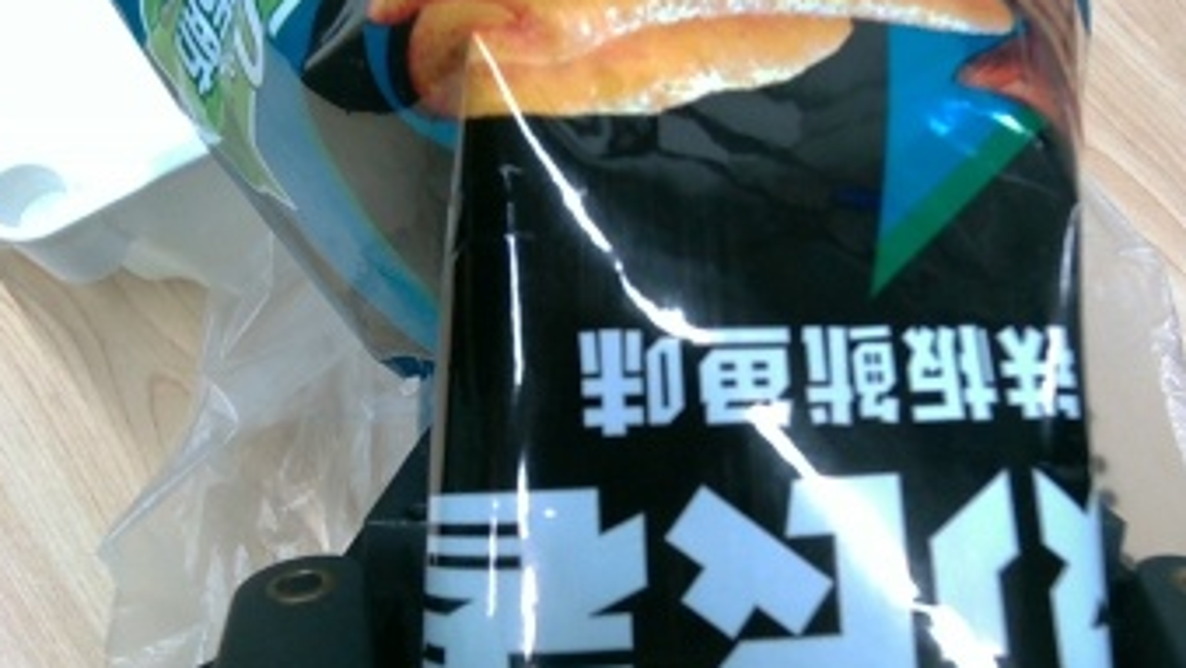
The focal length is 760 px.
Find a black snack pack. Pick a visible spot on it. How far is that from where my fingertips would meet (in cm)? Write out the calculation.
Where the fingertips would meet: pixel (701, 453), depth ≈ 11.2 cm
Black snack pack: pixel (771, 585), depth ≈ 6.0 cm
Ahead = object depth - fingertip depth = 6.0 - 11.2 = -5.2 cm
Right of the fingertips ≈ 0.1 cm
Down from the fingertips ≈ 0.7 cm
Total distance = √(ahead² + right² + down²) = √((-5.2)² + 0.1² + 0.7²) = 5.2 cm
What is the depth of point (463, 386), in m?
0.061
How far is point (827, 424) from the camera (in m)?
0.061
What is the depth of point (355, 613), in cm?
7.1
